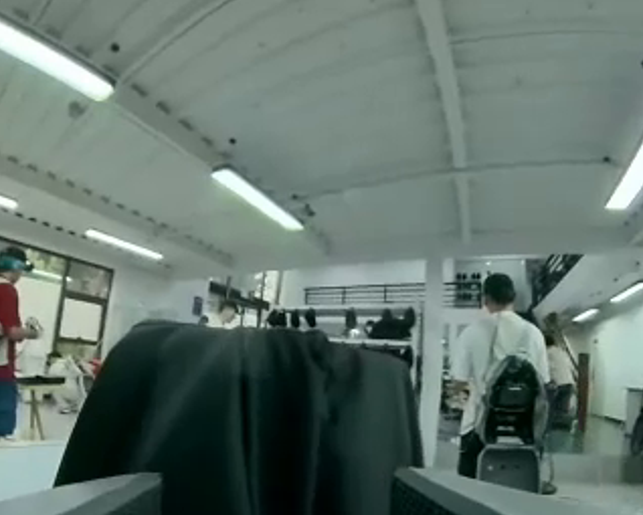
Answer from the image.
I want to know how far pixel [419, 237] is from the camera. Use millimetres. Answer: The depth is 4136 millimetres.
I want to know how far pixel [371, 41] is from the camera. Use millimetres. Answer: The depth is 1685 millimetres.
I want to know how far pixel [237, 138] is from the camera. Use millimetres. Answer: The depth is 2562 millimetres.
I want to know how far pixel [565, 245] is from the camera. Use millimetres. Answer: The depth is 3414 millimetres.
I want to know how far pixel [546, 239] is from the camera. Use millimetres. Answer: The depth is 3502 millimetres.
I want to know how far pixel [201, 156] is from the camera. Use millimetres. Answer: The depth is 2518 millimetres.
